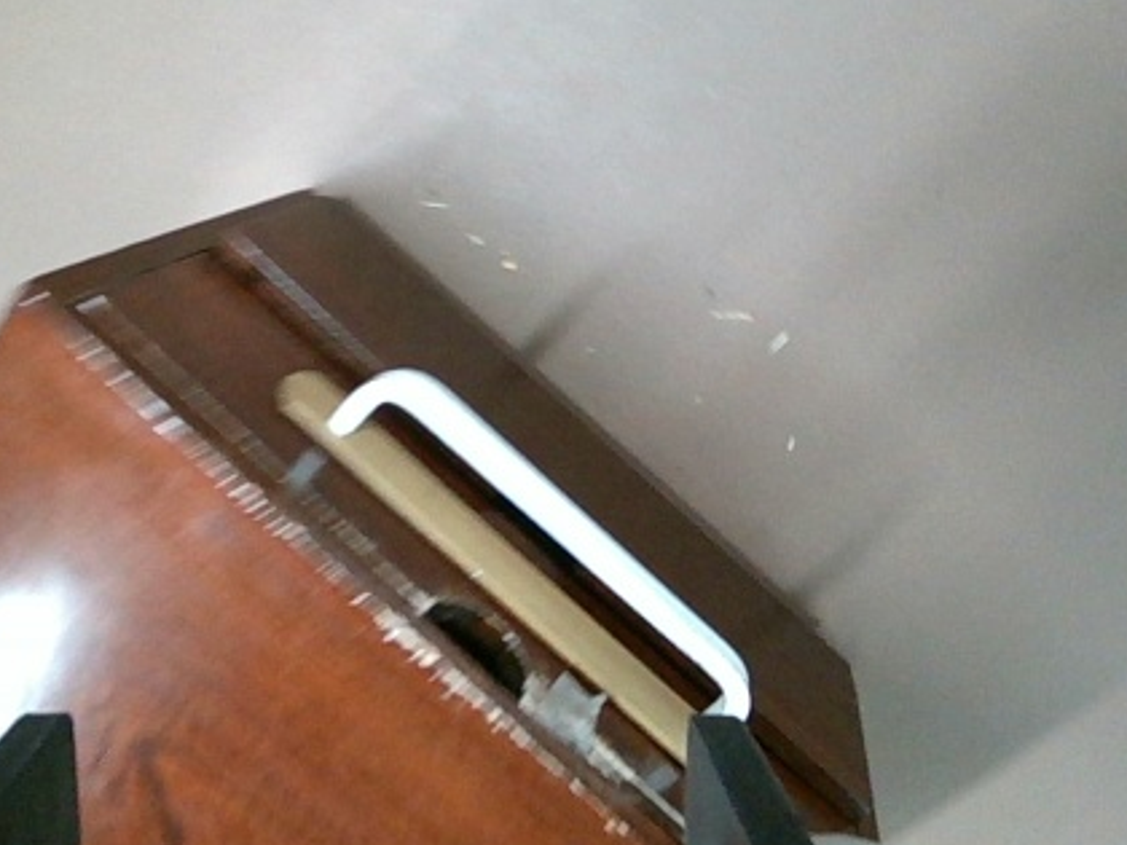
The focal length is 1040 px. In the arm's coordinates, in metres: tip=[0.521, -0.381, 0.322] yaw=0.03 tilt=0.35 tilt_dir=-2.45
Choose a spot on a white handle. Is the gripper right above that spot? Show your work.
White handle: pixel (419, 392)
Where the gripper would land: (625, 279)
Offset right in the picture ≈ -0.045 m
Offset up in the picture ≈ -0.001 m
Picture right, in the arm's axes = (cos(yaw), sin(yaw)) = (cos(0.03), sin(0.03)) = (1.000, 0.030)
Picture up, in the arm's axes = (-sin(yaw), cos(yaw)) = (-0.030, 1.000)
Move = offset right * picture right + offset up * picture up = -0.045 * (1.000, 0.030) + (-0.001) * (-0.030, 1.000) = (-0.045, -0.002) m
Target = tip + move = (0.521, -0.381) + (-0.045, -0.002) = (0.476, -0.383) m
Distance to move = sqrt((-0.045)^2 + (-0.002)^2) = 0.045 m
Lined up (within 0.02 m)? 0.045 >= 0.02, so no
